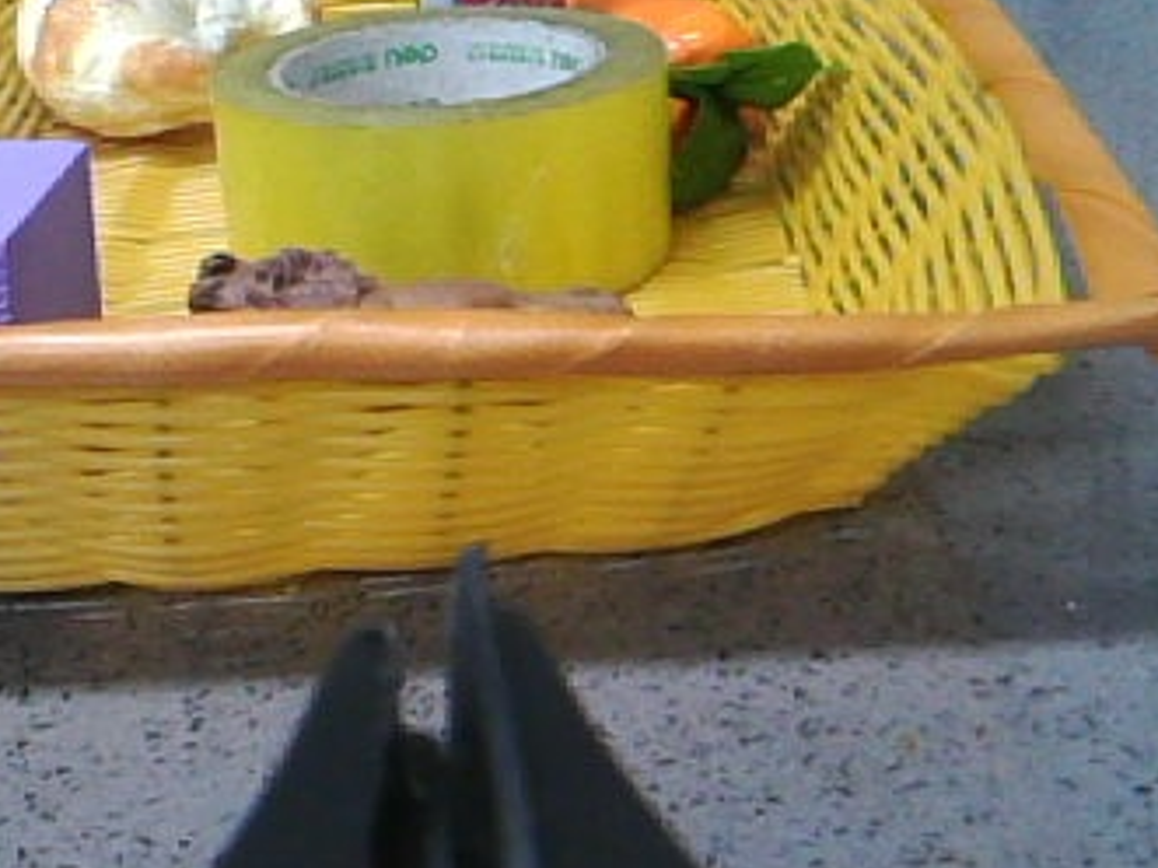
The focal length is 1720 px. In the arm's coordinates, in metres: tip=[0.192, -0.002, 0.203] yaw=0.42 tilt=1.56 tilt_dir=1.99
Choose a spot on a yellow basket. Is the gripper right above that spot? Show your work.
Yellow basket: at (348, 425)
Spot straight below the gripper: below the image
Offset right in the image ≈ -0.018 m
Offset up in the image ≈ 0.139 m
Image right, in the arm's axes = (cos(yaw), sin(yaw)) = (cos(0.42), sin(0.42)) = (0.913, 0.408)
Image up, in the arm's axes = (-sin(yaw), cos(yaw)) = (-0.408, 0.913)
Move = offset right * image right + offset up * image up = -0.018 * (0.913, 0.408) + 0.139 * (-0.408, 0.913) = (-0.073, 0.120) m
Target = tip + move = (0.192, -0.002) + (-0.073, 0.120) = (0.119, 0.118) m
Length of the move = sqrt((-0.073)^2 + 0.120^2) = 0.140 m
Lined up (within 0.02 m)? 0.140 >= 0.02, so no
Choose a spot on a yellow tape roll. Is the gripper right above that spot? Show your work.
Yellow tape roll: at (446, 141)
Spot straight below the gripper: below the image
Offset right in the image ≈ 0.000 m
Offset up in the image ≈ 0.255 m
Image right, in the arm's axes = (cos(yaw), sin(yaw)) = (cos(0.42), sin(0.42)) = (0.913, 0.408)
Image up, in the arm's axes = (-sin(yaw), cos(yaw)) = (-0.408, 0.913)
Move = offset right * image right + offset up * image up = 0.000 * (0.913, 0.408) + 0.255 * (-0.408, 0.913) = (-0.104, 0.233) m
Target = tip + move = (0.192, -0.002) + (-0.104, 0.233) = (0.088, 0.231) m
Length of the move = sqrt((-0.104)^2 + 0.233^2) = 0.255 m
Lined up (within 0.02 m)? 0.255 >= 0.02, so no
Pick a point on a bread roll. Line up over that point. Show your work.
Bread roll: at (148, 29)
Spot straight below the gripper: below the image
Offset right in the image ≈ -0.084 m
Offset up in the image ≈ 0.395 m
Image right, in the arm's axes = (cos(yaw), sin(yaw)) = (cos(0.42), sin(0.42)) = (0.913, 0.408)
Image up, in the arm's axes = (-sin(yaw), cos(yaw)) = (-0.408, 0.913)
Move = offset right * image right + offset up * image up = -0.084 * (0.913, 0.408) + 0.395 * (-0.408, 0.913) = (-0.238, 0.326) m
Target = tip + move = (0.192, -0.002) + (-0.238, 0.326) = (-0.046, 0.324) m
Length of the move = sqrt((-0.238)^2 + 0.326^2) = 0.404 m
Lined up already (within 0.02 m)? 0.404 >= 0.02, so no
